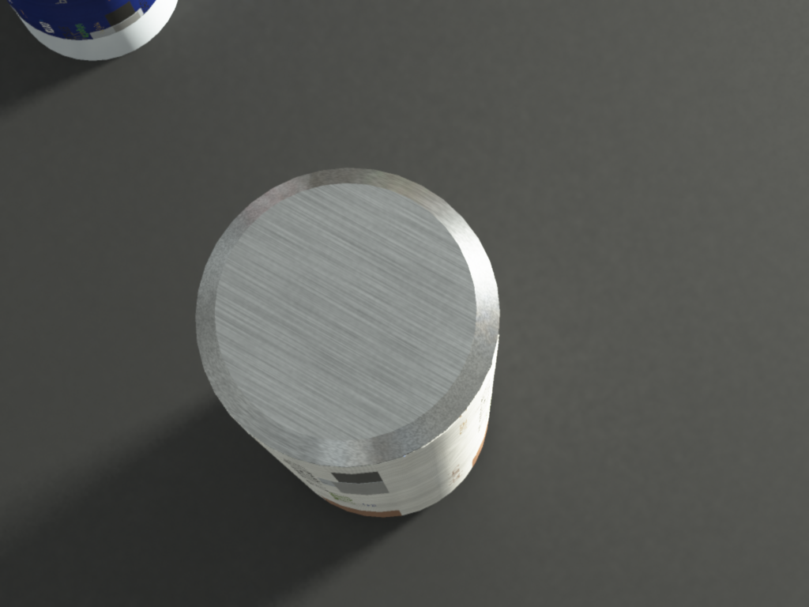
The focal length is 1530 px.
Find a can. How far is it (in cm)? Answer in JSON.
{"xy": [355, 337], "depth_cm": 26.1}
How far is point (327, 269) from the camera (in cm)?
26.4
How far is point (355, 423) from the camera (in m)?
0.26
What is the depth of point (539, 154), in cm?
40.6
